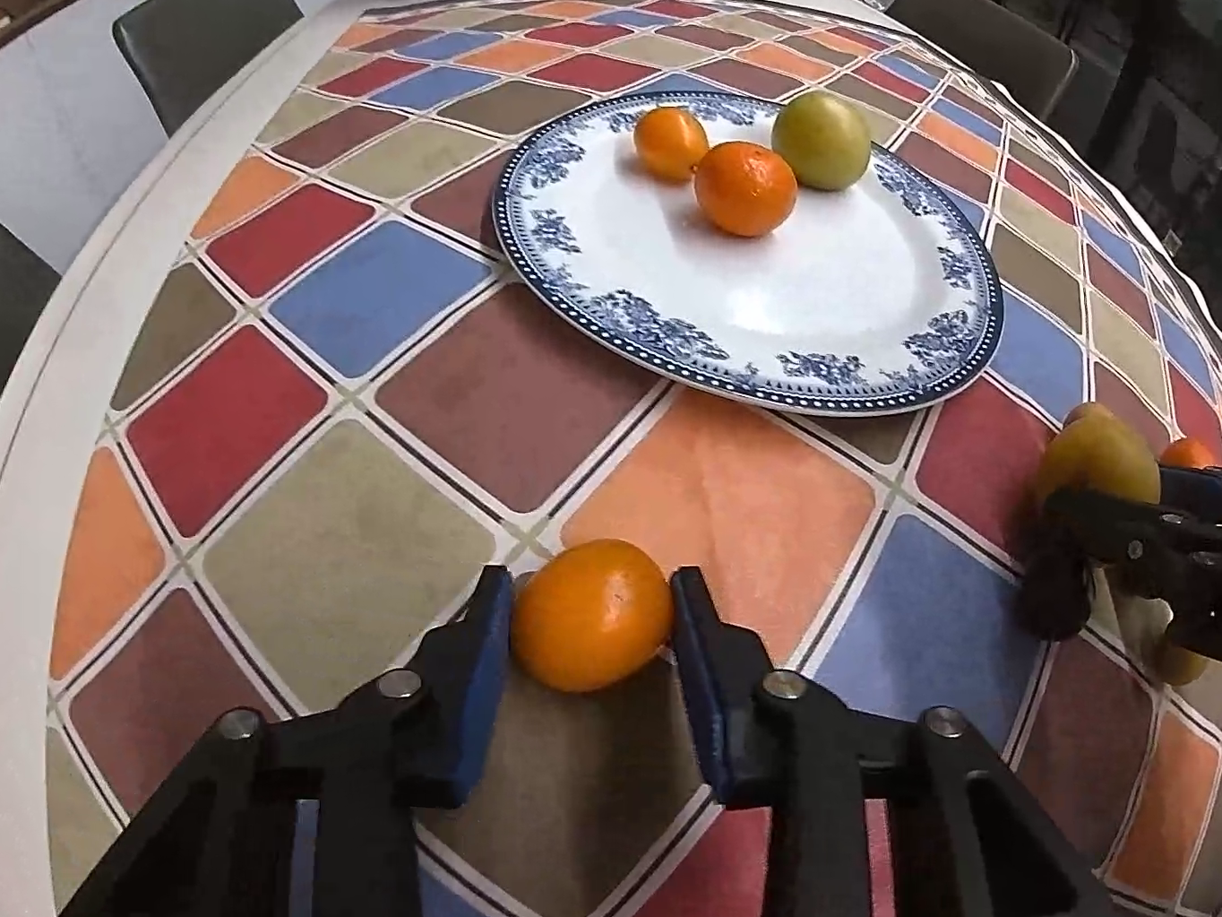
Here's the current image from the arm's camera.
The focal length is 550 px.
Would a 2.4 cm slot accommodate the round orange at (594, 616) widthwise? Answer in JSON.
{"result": false}
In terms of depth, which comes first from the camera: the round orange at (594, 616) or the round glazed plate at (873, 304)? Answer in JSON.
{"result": "round orange"}
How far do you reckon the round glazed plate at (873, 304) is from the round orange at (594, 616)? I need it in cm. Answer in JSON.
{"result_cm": 15.9}
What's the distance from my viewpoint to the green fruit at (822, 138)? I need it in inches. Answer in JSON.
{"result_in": 8.0}
